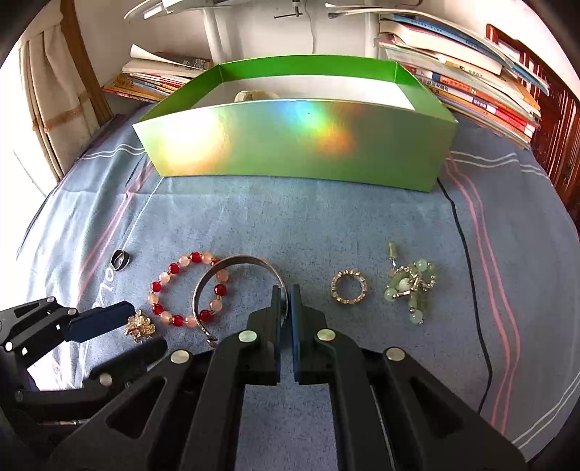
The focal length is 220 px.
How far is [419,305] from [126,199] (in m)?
0.293

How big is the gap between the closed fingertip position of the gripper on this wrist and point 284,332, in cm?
2.2

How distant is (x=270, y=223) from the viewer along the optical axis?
165mm

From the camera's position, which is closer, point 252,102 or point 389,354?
point 389,354

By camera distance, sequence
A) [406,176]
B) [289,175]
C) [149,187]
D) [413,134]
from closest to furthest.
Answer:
1. [413,134]
2. [406,176]
3. [289,175]
4. [149,187]

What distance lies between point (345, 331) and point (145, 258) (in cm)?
16.1

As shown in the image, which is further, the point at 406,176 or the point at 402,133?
the point at 406,176

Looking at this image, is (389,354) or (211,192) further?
(211,192)

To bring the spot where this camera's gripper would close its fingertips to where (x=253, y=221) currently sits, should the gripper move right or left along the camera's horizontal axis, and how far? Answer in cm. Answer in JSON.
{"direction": "left", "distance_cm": 2.7}

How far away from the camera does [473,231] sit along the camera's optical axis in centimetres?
13.6

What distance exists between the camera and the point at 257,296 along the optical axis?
0.134 meters

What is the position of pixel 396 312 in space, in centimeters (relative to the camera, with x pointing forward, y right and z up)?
(11.7, 6.6, -4.6)

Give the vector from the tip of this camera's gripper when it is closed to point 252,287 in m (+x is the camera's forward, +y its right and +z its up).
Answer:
(0.008, -0.023, 0.003)

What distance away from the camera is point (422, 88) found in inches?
6.13

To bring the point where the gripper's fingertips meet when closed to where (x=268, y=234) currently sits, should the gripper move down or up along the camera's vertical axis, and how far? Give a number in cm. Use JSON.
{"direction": "up", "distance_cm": 3.7}

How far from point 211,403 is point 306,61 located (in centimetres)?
35.9

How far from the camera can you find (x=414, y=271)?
0.395 ft

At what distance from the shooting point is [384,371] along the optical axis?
61 mm

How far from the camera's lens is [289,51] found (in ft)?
1.342

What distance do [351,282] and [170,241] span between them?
14.1cm

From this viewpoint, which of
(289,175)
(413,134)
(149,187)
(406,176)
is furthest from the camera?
(149,187)

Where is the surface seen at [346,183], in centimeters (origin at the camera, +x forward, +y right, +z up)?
(18.0, 5.0, 4.4)

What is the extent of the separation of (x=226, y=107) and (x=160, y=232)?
0.117 m

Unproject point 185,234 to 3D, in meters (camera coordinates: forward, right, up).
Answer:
(0.168, -0.082, 0.001)

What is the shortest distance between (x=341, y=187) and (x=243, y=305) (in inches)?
4.72

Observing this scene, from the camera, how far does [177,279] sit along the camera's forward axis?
5.72 inches

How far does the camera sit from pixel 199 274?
0.478 ft
